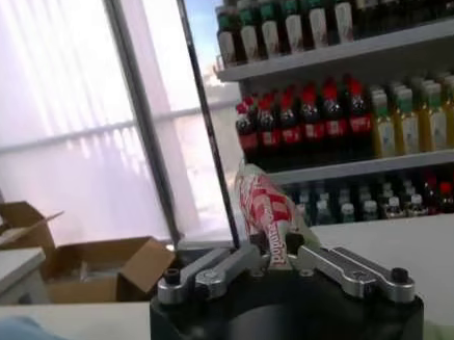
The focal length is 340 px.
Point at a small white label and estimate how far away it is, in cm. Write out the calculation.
Pixel: (317, 15)
Opposite edges: (316, 8), (319, 47)
Size in the image = sqrt((319 - 316)^2 + (47 - 8)^2) = 39 px
Actual size: about 11.0 cm
Depth = focal length * actual size / size in the image = 340 * 11.0 / 39 = 95.9 cm
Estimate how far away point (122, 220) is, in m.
2.181
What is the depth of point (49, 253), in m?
2.140
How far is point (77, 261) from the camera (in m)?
2.214
